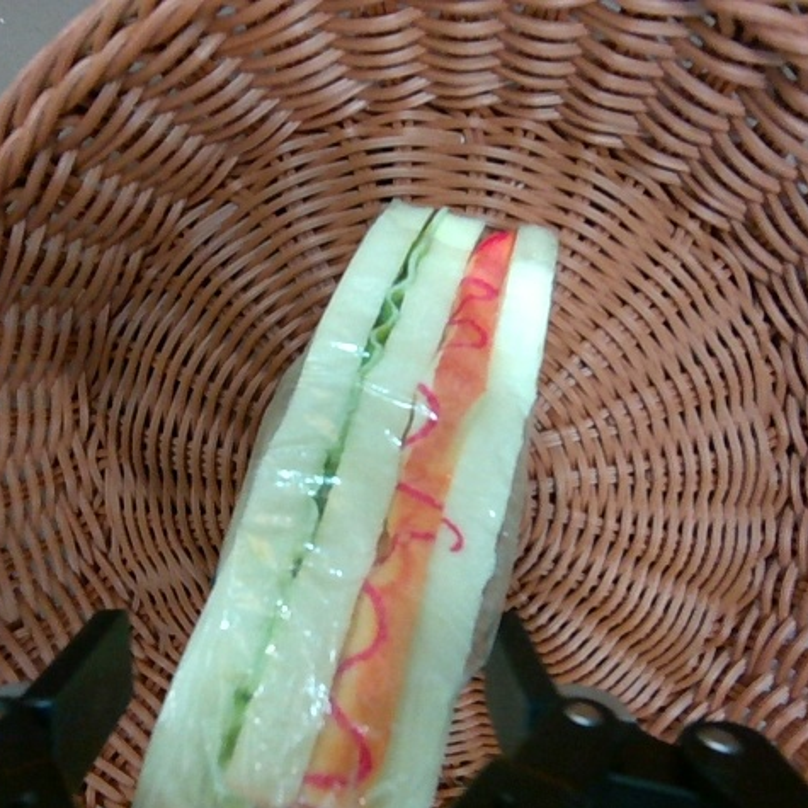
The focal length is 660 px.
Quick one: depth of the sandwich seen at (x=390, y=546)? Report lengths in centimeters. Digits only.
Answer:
12.4
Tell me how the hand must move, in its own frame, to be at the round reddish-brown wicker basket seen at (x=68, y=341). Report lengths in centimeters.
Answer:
7.6 left, 6.9 up, 4.7 forward
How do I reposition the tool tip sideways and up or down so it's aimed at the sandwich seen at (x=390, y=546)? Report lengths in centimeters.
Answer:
1.7 right, 3.4 up
